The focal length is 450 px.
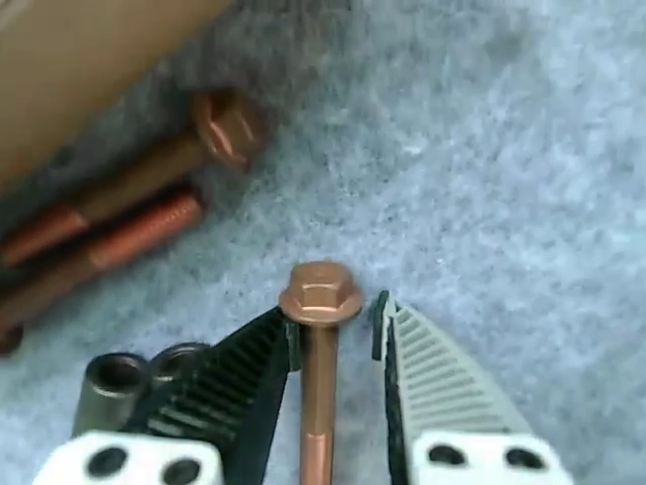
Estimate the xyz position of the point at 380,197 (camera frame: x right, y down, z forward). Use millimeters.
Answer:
(14, -11, 111)

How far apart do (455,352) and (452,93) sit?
0.187ft

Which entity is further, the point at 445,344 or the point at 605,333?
the point at 605,333

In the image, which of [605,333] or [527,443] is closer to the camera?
[527,443]

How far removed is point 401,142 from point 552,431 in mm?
93

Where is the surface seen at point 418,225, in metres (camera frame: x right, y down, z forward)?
(0.024, -0.004, 0.113)

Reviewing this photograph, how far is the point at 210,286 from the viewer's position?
12.0 centimetres

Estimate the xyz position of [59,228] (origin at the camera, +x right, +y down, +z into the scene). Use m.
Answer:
(-0.063, -0.003, 0.110)

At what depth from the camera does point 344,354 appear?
0.409ft

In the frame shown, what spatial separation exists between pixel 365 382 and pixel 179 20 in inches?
3.87

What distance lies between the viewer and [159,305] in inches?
4.84

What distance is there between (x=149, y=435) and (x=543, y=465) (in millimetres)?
62

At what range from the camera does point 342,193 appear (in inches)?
4.39

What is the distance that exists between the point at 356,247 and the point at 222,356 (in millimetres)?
42

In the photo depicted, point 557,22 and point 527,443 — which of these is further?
point 557,22

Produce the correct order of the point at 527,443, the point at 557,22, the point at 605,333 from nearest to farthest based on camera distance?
1. the point at 527,443
2. the point at 557,22
3. the point at 605,333

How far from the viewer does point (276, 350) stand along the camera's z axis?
103 mm

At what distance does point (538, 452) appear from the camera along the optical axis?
7.0cm

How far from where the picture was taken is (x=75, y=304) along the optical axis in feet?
0.406

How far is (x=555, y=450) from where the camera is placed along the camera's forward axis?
132 mm

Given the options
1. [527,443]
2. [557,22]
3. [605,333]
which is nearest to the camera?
[527,443]

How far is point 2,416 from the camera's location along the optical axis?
13.6 cm

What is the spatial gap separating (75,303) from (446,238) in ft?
0.328
